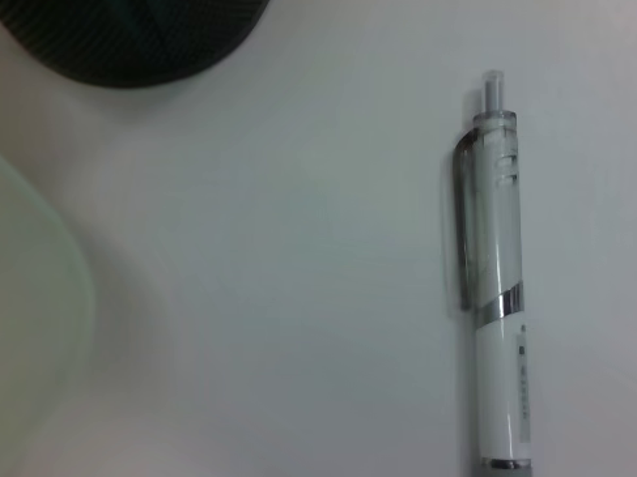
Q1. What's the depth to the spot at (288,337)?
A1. The spot at (288,337) sits about 20.2 centimetres away.

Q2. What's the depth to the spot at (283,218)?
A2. The spot at (283,218) sits about 20.7 centimetres away.

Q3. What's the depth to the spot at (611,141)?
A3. The spot at (611,141) sits about 21.2 centimetres away.

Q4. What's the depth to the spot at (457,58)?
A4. The spot at (457,58) sits about 21.5 centimetres away.

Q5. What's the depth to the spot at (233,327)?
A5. The spot at (233,327) sits about 20.2 centimetres away.

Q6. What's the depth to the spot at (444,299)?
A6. The spot at (444,299) sits about 20.4 centimetres away.

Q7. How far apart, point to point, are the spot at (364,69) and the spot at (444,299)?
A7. I get 6.5 centimetres.

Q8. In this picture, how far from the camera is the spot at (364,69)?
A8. Its depth is about 21.4 centimetres.

